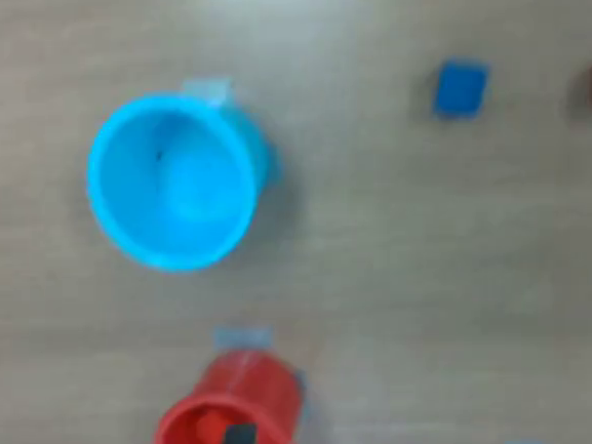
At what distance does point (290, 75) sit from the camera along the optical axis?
0.399m

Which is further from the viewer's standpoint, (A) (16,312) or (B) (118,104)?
(A) (16,312)

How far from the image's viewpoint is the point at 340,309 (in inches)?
17.54

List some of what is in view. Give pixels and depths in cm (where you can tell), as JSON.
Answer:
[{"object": "blue cup", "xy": [174, 184], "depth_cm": 43.1}, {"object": "red cup", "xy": [226, 425]}]

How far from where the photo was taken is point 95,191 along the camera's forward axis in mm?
368

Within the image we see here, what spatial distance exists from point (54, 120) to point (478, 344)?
33.1 centimetres

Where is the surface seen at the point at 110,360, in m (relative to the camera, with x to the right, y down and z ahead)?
(-0.144, 0.108, 0.494)

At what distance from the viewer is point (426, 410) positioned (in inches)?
18.10

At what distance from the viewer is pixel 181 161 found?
42.6 cm

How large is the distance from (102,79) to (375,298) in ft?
0.779

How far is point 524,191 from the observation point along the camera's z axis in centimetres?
39.7

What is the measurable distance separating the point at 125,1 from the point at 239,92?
91mm

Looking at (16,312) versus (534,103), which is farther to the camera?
(16,312)

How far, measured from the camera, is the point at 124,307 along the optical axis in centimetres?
47.6

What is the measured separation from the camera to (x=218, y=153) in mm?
420

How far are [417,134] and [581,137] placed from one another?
3.84 inches

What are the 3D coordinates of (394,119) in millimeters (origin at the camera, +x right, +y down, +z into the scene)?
(62, -65, 397)

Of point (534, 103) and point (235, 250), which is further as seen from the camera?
point (235, 250)
